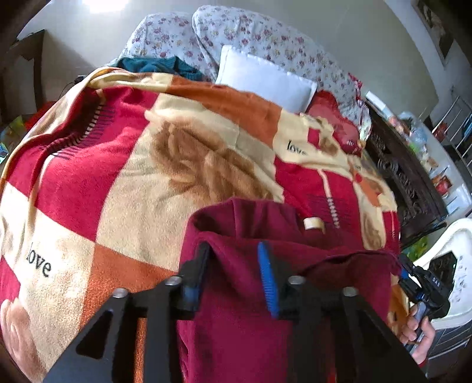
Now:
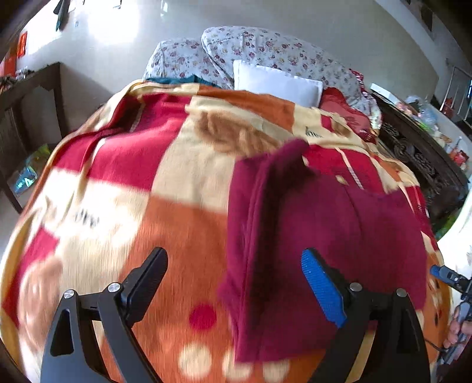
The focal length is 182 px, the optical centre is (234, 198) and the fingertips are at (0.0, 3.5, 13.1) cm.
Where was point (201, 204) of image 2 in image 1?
[149, 260]
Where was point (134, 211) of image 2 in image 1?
[82, 261]
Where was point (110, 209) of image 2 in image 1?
[59, 254]
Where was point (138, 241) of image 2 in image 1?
[89, 297]
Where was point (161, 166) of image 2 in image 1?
[107, 204]
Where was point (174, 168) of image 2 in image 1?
[121, 208]
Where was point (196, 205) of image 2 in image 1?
[143, 261]
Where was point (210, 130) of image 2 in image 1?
[169, 150]
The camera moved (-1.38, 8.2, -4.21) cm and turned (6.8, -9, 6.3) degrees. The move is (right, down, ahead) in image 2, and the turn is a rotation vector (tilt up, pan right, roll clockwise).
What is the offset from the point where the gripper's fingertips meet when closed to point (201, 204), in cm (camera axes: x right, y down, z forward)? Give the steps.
Same point in image 1: (149, 260)
Lens distortion: too large to triangulate
Depth ≈ 20.4 cm
Right of the camera = (x - centre x) × depth / focal length = (201 - 234) × 20.4 / 182 = -3.7 cm
Down from the camera = (y - centre y) × depth / focal length = (204 - 198) × 20.4 / 182 = 0.7 cm
Offset = (right, down, depth) - fingertips = (-3.7, 0.7, 20.4) - (0.0, 3.5, 13.1) = (-3.7, -2.8, 7.3) cm
Is that point where the fingertips would close? no
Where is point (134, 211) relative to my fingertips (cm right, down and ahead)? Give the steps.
Same point in image 1: (82, 261)
Lens distortion: too large to triangulate
Depth ≈ 18.5 cm
Right of the camera ≈ -11.5 cm
Down from the camera ≈ 1.6 cm
Offset = (right, down, depth) - fingertips = (-11.5, 1.6, 18.5) - (0.0, 3.5, 13.1) = (-11.5, -1.9, 5.4) cm
Is that point where the fingertips would close? no
